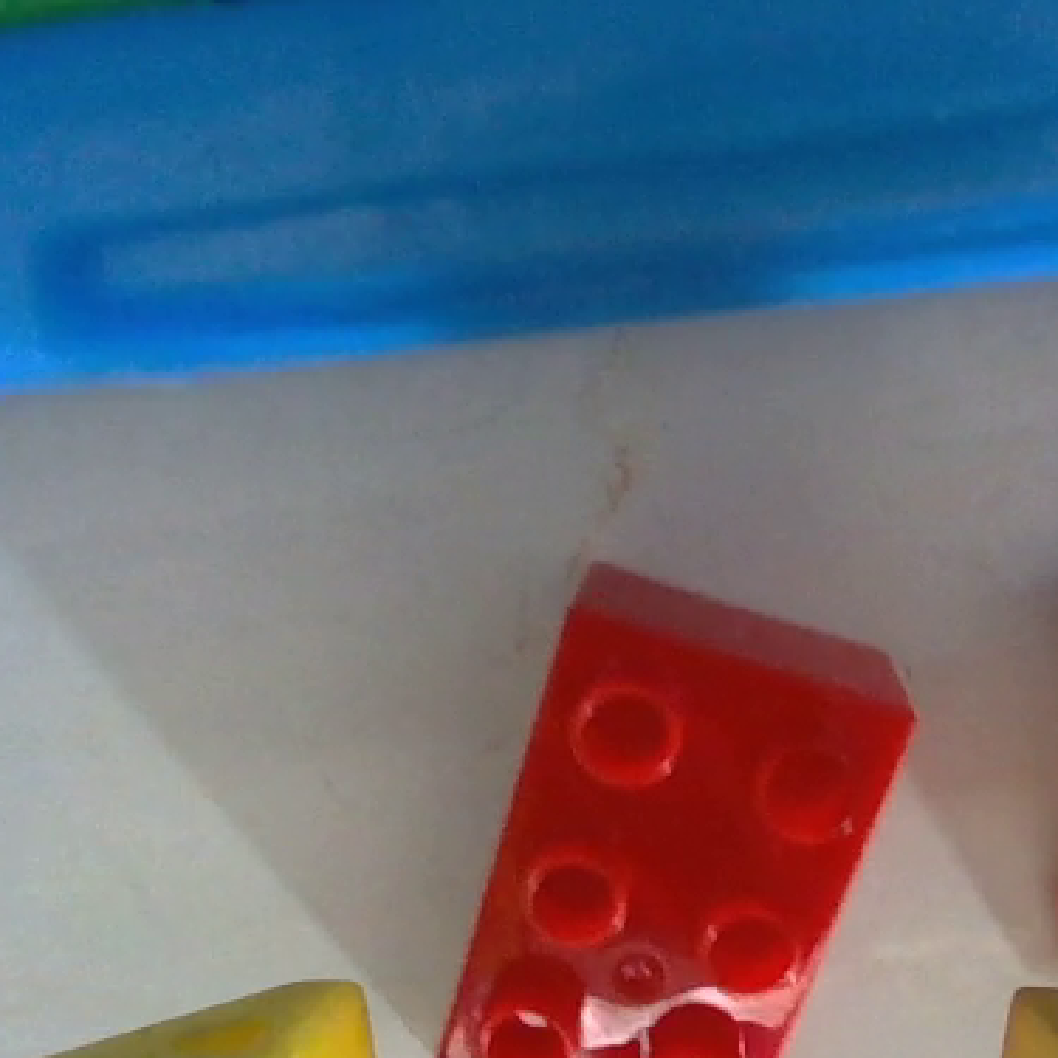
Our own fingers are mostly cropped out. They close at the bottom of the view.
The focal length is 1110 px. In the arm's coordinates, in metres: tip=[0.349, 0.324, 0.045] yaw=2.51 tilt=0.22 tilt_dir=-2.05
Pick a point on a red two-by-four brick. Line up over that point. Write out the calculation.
Red two-by-four brick: at (658, 940)
Where the gripper would land: (695, 992)
Gap right in the picture ≈ -0.003 m
Gap up in the picture ≈ 0.005 m
Picture right, in the arm's axes = (cos(yaw), sin(yaw)) = (cos(2.51), sin(2.51)) = (-0.807, 0.590)
Picture up, in the arm's axes = (-sin(yaw), cos(yaw)) = (-0.590, -0.807)
Move = gap right × picture right + gap up × picture up = -0.003 × (-0.807, 0.590) + 0.005 × (-0.590, -0.807) = (-0.001, -0.006) m
Target = tip + move = (0.349, 0.324) + (-0.001, -0.006) = (0.348, 0.318) m
Length of the move = √((-0.001)² + (-0.006)²) = 0.006 m
Lined up already (within 0.02 m)? 0.006 < 0.02, so yes
